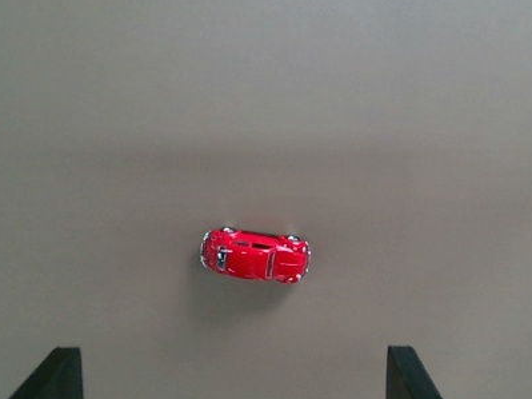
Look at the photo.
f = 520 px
Along the gripper's pointing direction, how far is the fingertip plane from the red beetle toy?
1) 120.7in 2) 58.2in 3) 13.5in 4) 28.1in
3
Does the extended centerline of the gripper come within 1in of the red beetle toy?
1) Yes 2) No
2
